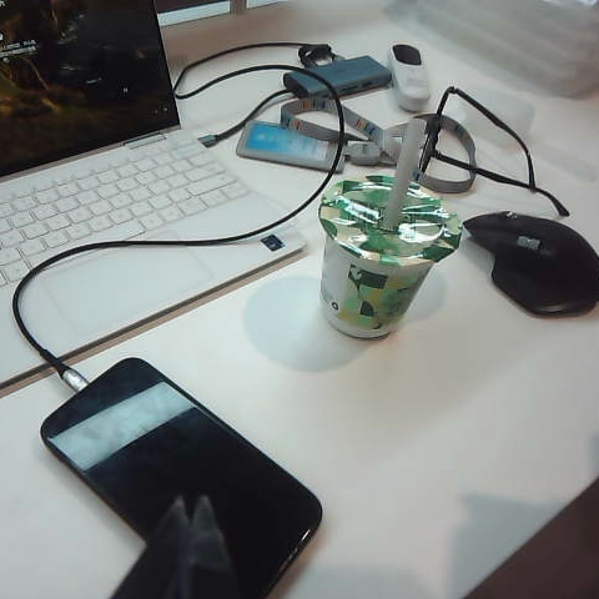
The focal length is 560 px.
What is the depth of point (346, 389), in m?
0.389
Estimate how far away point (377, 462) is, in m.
0.354
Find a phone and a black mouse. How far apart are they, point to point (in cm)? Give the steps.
Phone: at (132, 433), depth ≈ 34.2 cm
Black mouse: at (545, 268), depth ≈ 44.2 cm
Gap across the image ≈ 31.8 cm
Depth gap = 44.2 - 34.2 = 10.0 cm
Distance = sqrt(gap across the image^2 + depth gap^2) = sqrt(31.8^2 + 10.0^2) = 33.3 cm
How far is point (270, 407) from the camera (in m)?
0.375
